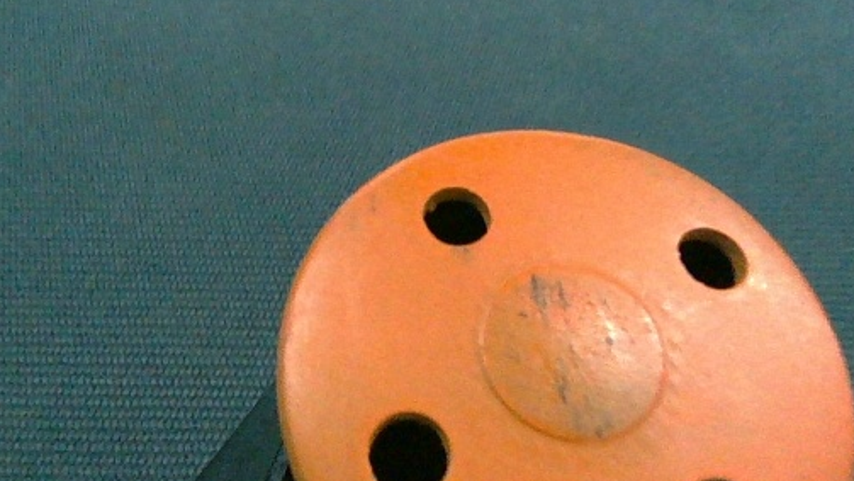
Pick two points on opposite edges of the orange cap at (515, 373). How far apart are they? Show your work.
Physical size ≈ 5.4 cm
Edges: (279, 373), (846, 373)
Size in the image = 846 - 279 = 567 px
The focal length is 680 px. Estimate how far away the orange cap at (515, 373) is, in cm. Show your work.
Distance from the camera = focal length * physical size / size in the image = 680 * 5.4 / 567 = 6.5 cm
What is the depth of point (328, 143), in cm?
20.9
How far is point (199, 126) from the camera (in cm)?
21.2
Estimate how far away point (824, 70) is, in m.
0.240
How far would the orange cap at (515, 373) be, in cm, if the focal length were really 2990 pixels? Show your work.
Distance from the camera = focal length * physical size / size in the image = 2990 * 5.4 / 567 = 28.5 cm
